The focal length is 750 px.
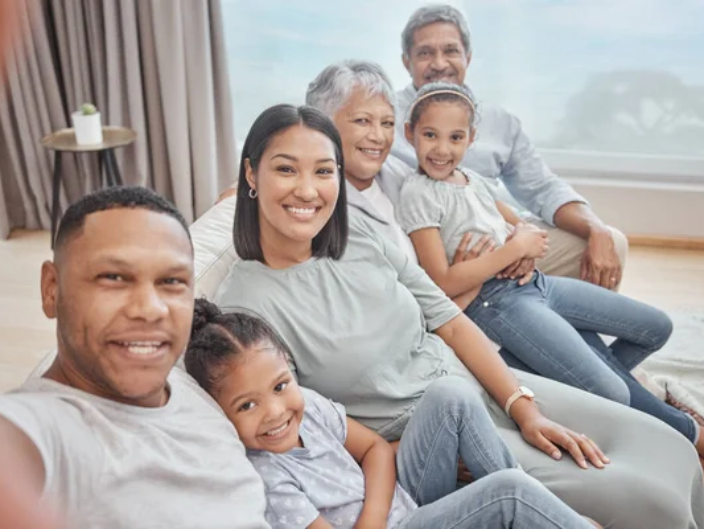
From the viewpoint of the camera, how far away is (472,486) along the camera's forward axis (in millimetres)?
1222

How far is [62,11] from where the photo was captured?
10.7ft

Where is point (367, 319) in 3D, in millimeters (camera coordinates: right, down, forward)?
(32, 109, 1494)

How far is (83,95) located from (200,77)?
1.80 feet

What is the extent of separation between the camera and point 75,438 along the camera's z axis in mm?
800

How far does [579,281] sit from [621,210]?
152 centimetres

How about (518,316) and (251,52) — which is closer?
(518,316)

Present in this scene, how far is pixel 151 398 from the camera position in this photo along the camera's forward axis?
3.11 ft

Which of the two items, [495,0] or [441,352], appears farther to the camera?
[495,0]

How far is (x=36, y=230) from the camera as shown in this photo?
3.58 meters

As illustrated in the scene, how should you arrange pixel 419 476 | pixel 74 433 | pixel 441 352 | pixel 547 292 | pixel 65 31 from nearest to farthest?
pixel 74 433 < pixel 419 476 < pixel 441 352 < pixel 547 292 < pixel 65 31

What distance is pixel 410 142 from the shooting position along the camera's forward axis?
2.10m

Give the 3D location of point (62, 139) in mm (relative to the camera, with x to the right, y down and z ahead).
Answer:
(-1196, -516, 3109)

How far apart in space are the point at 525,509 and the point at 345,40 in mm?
2764

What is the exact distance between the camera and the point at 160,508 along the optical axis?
34.1 inches

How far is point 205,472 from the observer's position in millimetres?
938

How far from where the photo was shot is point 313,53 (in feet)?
11.7

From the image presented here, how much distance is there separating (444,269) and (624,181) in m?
1.93

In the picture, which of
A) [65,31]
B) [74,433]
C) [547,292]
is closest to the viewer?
[74,433]

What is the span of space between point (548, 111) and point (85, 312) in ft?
9.89

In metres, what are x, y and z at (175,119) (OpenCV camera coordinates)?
(-0.78, -0.64, 3.33)

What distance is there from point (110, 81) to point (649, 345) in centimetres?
246

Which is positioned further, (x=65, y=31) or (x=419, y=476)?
(x=65, y=31)
